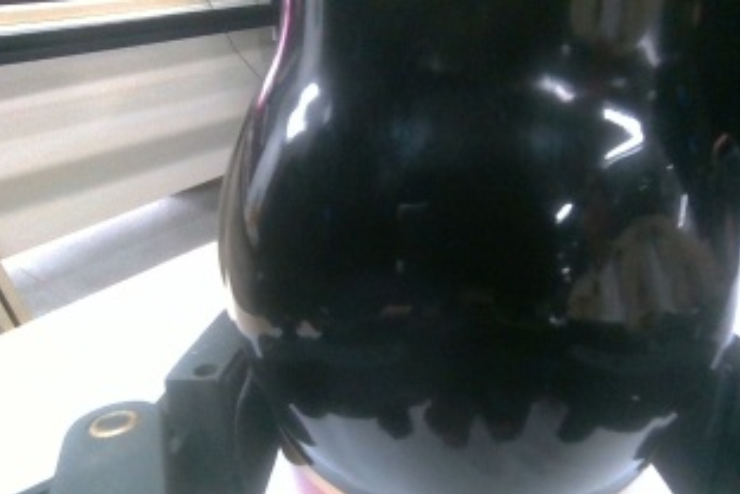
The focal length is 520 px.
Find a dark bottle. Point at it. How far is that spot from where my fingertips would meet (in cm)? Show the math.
Where the fingertips would meet: at (450, 314), depth: about 11.2 cm
Dark bottle: at (489, 222), depth: about 4.8 cm
Ahead = object depth - fingertip depth = 4.8 - 11.2 = -6.4 cm
Right of the fingertips: about -0.2 cm
Down from the fingertips: about -1.2 cm
Distance = sqrt(ahead^2 + right^2 + down^2) = sqrt((-6.4)^2 + (-0.2)^2 + (-1.2)^2) = 6.5 cm
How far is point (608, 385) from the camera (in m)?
0.06
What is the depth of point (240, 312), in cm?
6.5
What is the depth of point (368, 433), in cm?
6.1
